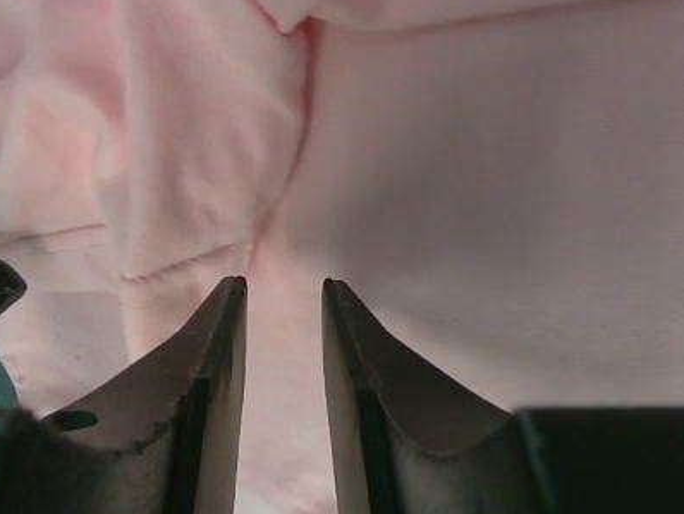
depth of the spot at (x=537, y=308)
Answer: Approximately 0.130 m
what depth is the spot at (x=150, y=207) at
Answer: Approximately 0.145 m
does the spot at (x=583, y=203) sit closer to the lens than the spot at (x=408, y=432) does
Reply YES or NO.
Answer: NO
